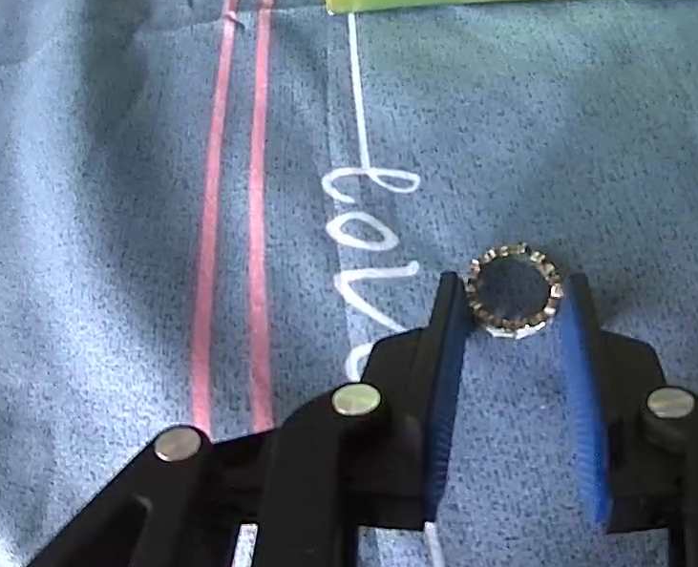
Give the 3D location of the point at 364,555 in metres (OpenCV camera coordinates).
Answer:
(0.000, 0.057, 0.114)

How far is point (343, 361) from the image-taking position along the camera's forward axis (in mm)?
135

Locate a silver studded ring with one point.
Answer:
[515,296]

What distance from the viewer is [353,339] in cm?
13.7

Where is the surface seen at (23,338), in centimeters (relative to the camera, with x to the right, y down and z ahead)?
(-9.7, 2.1, 15.4)

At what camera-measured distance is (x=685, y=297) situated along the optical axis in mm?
122

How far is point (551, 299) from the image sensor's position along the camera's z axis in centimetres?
12.8

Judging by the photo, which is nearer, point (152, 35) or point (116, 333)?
point (116, 333)

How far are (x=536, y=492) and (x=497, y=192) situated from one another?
7.6 cm

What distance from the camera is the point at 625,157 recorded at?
0.142 meters

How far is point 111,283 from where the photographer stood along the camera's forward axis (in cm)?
15.4

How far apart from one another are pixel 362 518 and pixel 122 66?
0.182 m

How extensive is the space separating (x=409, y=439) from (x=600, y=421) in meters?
0.027

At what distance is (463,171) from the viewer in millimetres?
151

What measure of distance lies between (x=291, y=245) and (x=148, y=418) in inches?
2.28

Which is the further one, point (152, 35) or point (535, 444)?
point (152, 35)

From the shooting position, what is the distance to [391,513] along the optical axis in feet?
0.246

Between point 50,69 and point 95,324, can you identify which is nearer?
point 95,324
